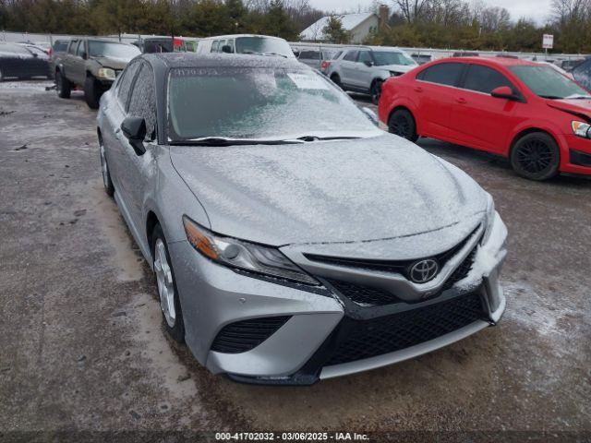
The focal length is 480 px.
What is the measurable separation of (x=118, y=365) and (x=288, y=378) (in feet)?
3.38

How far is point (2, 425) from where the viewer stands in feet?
6.86

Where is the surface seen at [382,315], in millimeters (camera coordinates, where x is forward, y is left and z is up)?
(1956, -357, -383)

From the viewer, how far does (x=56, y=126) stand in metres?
9.05

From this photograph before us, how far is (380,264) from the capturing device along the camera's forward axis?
6.47ft

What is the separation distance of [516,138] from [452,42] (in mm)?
41922

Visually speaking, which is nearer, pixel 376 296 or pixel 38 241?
pixel 376 296

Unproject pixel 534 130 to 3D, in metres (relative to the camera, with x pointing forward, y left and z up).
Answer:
(5.98, -2.98, 1.14)

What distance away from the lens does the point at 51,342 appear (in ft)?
8.75

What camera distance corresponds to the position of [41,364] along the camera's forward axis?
2.49m

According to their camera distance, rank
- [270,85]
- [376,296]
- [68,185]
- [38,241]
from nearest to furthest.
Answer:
[376,296]
[270,85]
[38,241]
[68,185]

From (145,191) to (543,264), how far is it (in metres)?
3.05

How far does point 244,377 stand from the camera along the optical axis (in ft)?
6.51

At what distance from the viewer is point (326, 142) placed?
3014mm

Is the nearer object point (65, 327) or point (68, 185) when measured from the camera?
point (65, 327)

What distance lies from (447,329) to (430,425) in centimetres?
44

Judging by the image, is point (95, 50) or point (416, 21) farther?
point (416, 21)

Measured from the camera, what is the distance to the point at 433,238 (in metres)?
2.10

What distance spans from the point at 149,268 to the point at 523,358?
2.55 m

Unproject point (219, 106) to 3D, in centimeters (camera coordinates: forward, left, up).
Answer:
(307, 49, 74)

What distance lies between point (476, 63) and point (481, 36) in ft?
140

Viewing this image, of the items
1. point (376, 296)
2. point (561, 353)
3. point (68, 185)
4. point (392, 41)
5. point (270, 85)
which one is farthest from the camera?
point (392, 41)

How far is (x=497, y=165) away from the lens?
273 inches
